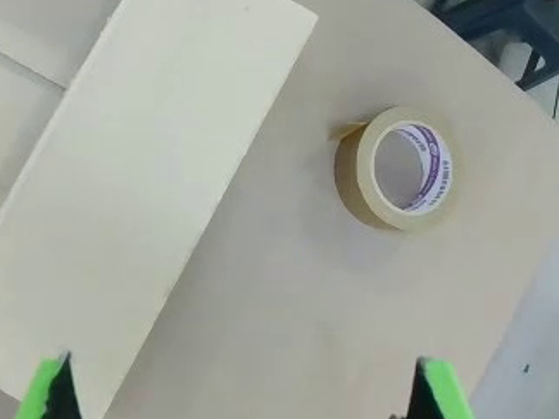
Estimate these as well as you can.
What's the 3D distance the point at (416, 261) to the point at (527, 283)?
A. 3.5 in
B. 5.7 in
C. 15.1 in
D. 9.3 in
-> B.
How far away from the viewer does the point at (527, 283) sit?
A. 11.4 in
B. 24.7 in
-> B.
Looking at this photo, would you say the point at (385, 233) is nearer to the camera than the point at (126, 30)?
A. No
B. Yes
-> A.
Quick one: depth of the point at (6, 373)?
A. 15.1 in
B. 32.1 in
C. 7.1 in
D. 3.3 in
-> A.
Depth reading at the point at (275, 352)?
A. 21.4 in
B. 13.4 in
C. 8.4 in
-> A.
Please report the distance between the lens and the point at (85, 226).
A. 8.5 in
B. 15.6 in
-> B.
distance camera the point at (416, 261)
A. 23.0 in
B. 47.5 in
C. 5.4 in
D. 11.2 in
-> A.
